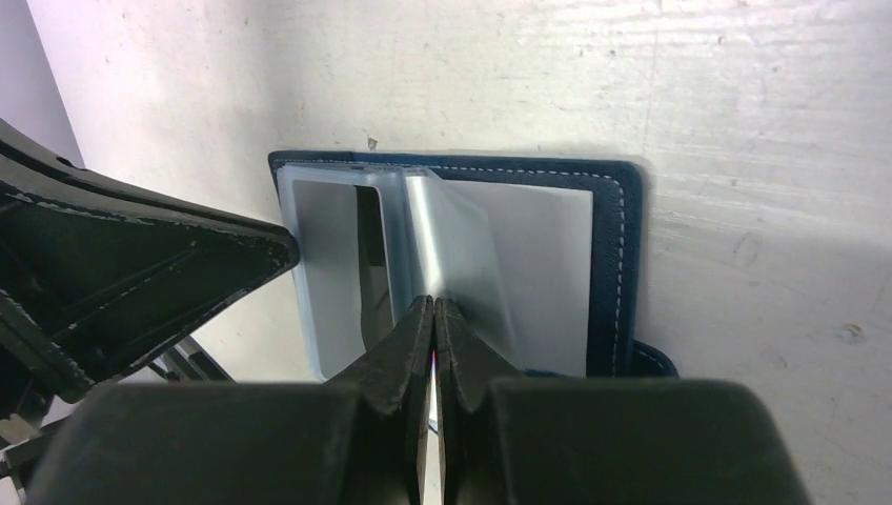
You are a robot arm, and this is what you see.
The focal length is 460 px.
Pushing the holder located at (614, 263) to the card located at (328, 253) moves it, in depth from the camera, farther
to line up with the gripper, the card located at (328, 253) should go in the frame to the right.
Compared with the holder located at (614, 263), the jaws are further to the left in the image.
